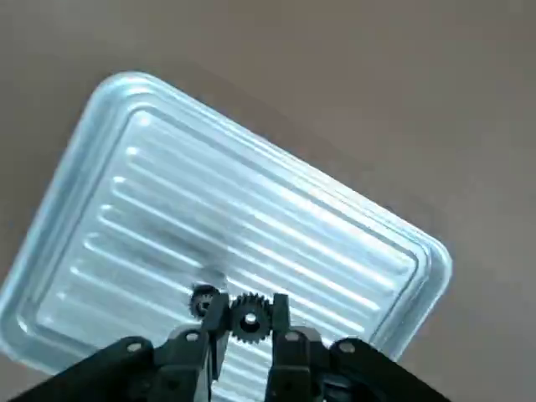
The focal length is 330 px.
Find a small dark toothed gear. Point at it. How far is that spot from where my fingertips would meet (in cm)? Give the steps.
Where the fingertips would meet: pixel (252, 311), depth ≈ 15.6 cm
Small dark toothed gear: pixel (249, 309), depth ≈ 14.7 cm
Ahead = object depth - fingertip depth = 14.7 - 15.6 = -0.9 cm
Right of the fingertips ≈ -0.1 cm
Down from the fingertips ≈ -0.4 cm
Total distance = sqrt(ahead^2 + right^2 + down^2) = sqrt((-0.9)^2 + (-0.1)^2 + (-0.4)^2) = 1.0 cm
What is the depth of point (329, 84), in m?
0.21
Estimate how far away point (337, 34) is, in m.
0.20
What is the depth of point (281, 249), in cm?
22.0
